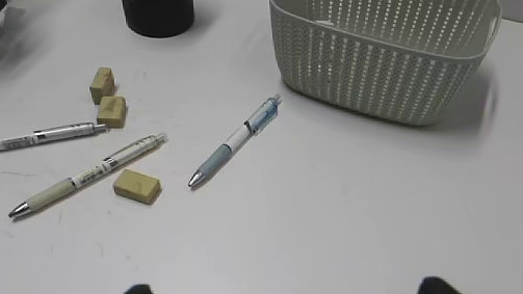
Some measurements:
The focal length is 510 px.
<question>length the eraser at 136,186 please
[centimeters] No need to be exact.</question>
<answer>4 centimeters</answer>
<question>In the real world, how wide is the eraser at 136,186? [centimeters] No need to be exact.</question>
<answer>2 centimeters</answer>
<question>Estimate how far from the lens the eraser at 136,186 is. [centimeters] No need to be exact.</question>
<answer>42 centimeters</answer>
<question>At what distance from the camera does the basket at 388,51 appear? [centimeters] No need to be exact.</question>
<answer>44 centimeters</answer>
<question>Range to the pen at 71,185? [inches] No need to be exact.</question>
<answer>17 inches</answer>
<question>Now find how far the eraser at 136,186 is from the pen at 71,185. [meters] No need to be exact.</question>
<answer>0.05 meters</answer>
